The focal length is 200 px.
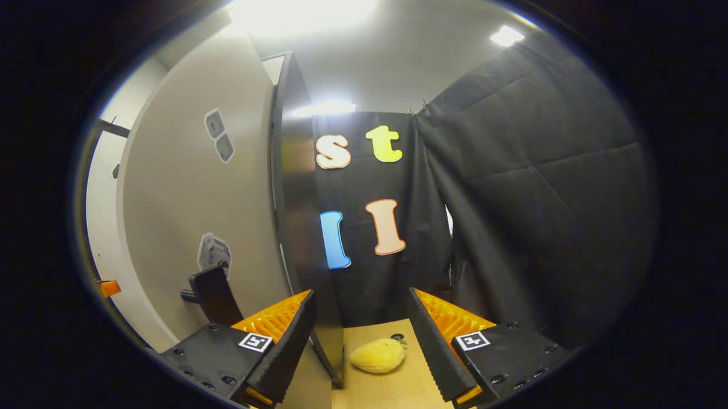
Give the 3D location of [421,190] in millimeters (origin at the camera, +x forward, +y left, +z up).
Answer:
(998, -310, 86)

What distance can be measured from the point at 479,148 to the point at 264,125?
2.488 ft

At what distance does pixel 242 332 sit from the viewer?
5.8 centimetres

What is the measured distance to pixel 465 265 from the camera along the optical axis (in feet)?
2.59

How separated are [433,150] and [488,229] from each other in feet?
1.91

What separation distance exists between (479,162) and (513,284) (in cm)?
56.3

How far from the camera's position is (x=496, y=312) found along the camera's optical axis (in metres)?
0.51

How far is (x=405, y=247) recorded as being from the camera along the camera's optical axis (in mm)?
929

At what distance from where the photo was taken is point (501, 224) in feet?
1.89

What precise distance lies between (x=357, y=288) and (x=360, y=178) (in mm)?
612

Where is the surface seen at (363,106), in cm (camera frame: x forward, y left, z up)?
(122.7, 0.0, 80.9)

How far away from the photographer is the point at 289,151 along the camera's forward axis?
312mm

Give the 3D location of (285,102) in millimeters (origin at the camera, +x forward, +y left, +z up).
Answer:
(285, 143, 215)

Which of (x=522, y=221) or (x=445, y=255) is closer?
(x=522, y=221)

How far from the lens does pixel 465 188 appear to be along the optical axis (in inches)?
30.48

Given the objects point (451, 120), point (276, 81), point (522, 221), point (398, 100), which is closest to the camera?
point (276, 81)

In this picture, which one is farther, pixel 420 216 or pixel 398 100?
pixel 398 100

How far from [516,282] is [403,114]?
1.27 metres

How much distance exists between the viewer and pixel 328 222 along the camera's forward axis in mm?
812

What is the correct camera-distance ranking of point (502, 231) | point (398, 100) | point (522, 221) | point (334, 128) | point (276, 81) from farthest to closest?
1. point (398, 100)
2. point (334, 128)
3. point (502, 231)
4. point (522, 221)
5. point (276, 81)

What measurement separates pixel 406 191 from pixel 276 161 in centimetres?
82.2

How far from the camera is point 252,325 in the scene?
7.3cm

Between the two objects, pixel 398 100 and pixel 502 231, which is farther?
pixel 398 100
